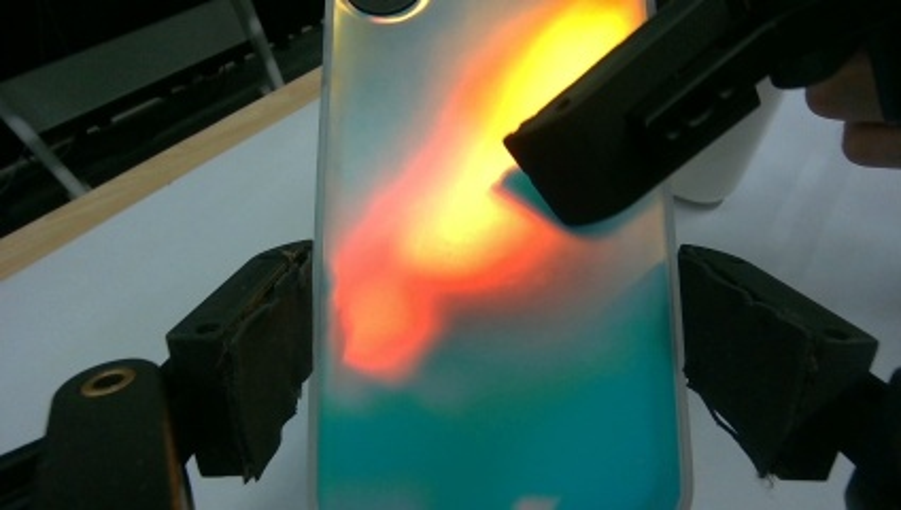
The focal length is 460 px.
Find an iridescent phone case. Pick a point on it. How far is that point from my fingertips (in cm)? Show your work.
Where the fingertips would meet: at (489, 286), depth ≈ 11.4 cm
Iridescent phone case: at (496, 389), depth ≈ 7.6 cm
Forward = object depth - fingertip depth = 7.6 - 11.4 = -3.8 cm
Right of the fingertips ≈ -0.2 cm
Down from the fingertips ≈ 1.5 cm
Distance = sqrt(forward^2 + right^2 + down^2) = sqrt((-3.8)^2 + (-0.2)^2 + 1.5^2) = 4.1 cm
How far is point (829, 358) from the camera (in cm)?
6.2
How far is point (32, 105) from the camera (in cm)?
127.3
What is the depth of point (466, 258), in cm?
8.0
